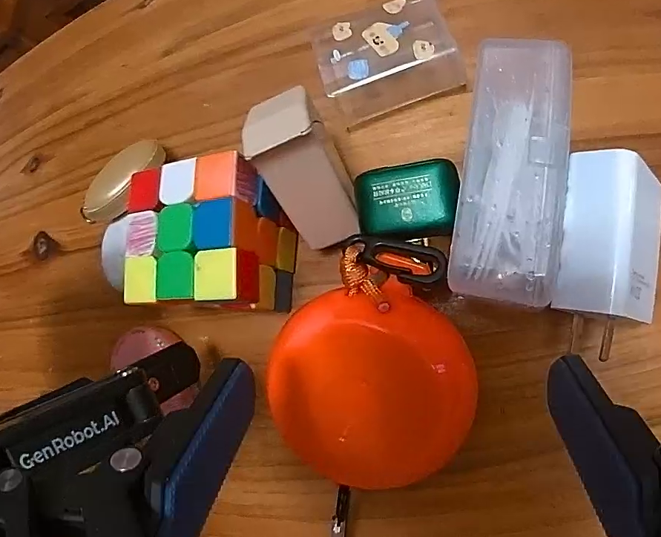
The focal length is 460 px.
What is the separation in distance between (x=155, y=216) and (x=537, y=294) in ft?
0.446

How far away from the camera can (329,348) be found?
0.471 ft

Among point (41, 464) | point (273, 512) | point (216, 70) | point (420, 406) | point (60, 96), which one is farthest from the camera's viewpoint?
point (60, 96)

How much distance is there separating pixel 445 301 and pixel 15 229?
30.5 centimetres

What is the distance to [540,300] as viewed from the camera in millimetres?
120

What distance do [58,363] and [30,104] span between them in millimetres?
211

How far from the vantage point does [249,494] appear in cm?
19.7

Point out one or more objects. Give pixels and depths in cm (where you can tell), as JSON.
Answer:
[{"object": "black carabiner", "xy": [400, 262], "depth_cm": 14.7}, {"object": "white charger", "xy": [612, 229], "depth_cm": 11.9}, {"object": "beige tin", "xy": [297, 166], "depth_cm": 15.6}, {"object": "green earbud case", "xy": [408, 196], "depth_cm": 15.0}, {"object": "long clear plastic box", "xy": [515, 170]}, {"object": "orange round case", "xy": [372, 389], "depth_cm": 13.9}]

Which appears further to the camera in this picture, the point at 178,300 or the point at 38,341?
the point at 38,341

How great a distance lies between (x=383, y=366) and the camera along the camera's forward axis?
0.138 m

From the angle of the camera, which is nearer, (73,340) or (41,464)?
(41,464)

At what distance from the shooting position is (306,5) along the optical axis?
0.728 ft

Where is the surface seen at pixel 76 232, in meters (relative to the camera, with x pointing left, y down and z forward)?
(0.161, -0.020, 0.256)

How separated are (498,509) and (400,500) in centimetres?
4.1

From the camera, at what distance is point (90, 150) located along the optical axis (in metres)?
0.261

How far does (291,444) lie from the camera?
0.504 ft

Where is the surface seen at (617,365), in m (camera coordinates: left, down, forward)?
(-0.111, 0.040, 0.152)

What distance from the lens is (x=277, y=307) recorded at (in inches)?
7.43
